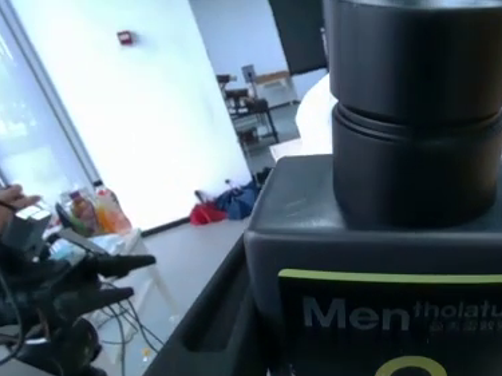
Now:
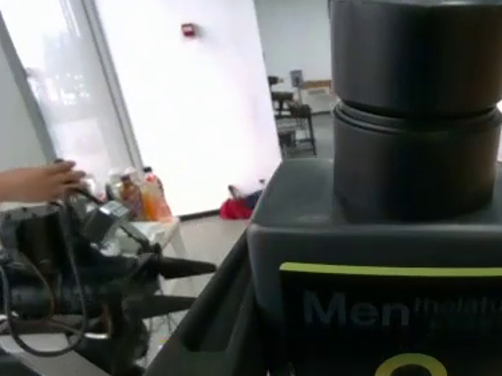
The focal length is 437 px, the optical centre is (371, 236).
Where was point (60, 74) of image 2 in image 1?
[5, 105]
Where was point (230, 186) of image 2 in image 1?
[197, 191]
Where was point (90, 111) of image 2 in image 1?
[41, 138]
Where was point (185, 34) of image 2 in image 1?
[122, 42]
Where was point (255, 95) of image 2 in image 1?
[206, 97]
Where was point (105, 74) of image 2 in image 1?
[46, 95]
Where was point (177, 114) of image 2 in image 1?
[129, 126]
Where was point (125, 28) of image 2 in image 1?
[59, 45]
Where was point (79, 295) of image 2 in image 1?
[11, 303]
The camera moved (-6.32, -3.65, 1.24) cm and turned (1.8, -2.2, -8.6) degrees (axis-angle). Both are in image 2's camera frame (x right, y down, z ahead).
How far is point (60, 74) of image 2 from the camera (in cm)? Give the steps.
Same point in image 1: (5, 105)
Lens distortion: too large to triangulate
Depth ≈ 296.8 cm
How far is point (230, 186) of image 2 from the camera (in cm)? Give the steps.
Same point in image 1: (197, 191)
Lens distortion: small
With the camera's turn undone = (197, 191) rotated by (-1.8, 2.2, 8.6) degrees = (224, 182)
Parallax in x = 224 - 230 = -6 px, too small to triangulate
Depth ≈ 350.5 cm
